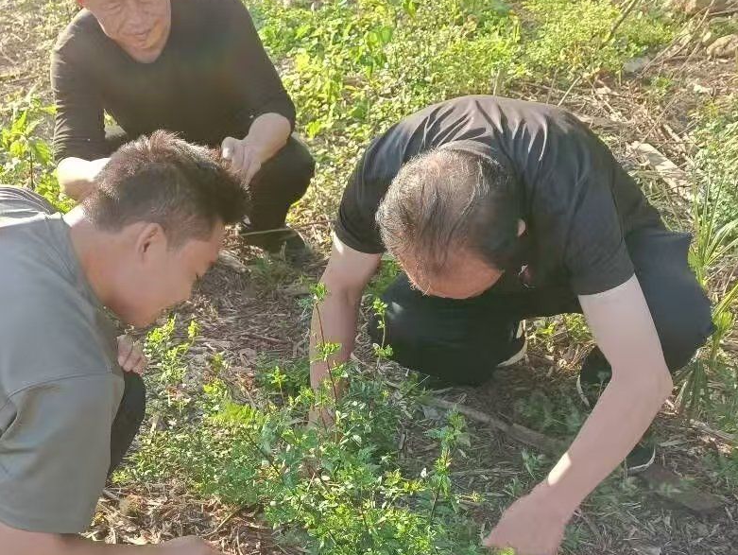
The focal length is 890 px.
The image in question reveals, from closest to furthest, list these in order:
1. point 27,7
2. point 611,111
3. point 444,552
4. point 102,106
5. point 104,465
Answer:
point 104,465 < point 444,552 < point 102,106 < point 611,111 < point 27,7

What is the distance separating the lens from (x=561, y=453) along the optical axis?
2761mm

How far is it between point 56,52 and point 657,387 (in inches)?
92.8

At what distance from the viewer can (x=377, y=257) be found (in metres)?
2.55

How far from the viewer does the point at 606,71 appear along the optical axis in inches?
179

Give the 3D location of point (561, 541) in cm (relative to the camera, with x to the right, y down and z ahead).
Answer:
(51, 70, 236)

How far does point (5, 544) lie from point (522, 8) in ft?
13.3

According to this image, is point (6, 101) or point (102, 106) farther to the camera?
point (6, 101)

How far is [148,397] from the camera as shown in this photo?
286 centimetres

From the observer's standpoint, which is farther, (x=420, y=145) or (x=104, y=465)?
(x=420, y=145)

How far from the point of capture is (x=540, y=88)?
4.39m

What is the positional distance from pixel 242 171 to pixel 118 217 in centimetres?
119

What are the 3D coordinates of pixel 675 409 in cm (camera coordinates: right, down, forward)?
(99, 43, 292)

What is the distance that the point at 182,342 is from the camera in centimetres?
309

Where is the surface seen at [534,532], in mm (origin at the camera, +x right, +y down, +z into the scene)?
(413, 640, 2234)

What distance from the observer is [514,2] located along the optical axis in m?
5.00

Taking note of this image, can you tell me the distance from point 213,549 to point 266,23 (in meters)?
2.91

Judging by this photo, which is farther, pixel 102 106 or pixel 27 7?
pixel 27 7

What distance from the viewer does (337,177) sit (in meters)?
3.86

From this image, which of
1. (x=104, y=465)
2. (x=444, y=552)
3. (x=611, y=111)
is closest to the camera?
(x=104, y=465)

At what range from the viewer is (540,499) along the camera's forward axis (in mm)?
2237

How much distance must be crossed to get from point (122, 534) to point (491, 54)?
2.57 meters

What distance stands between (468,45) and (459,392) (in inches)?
67.7
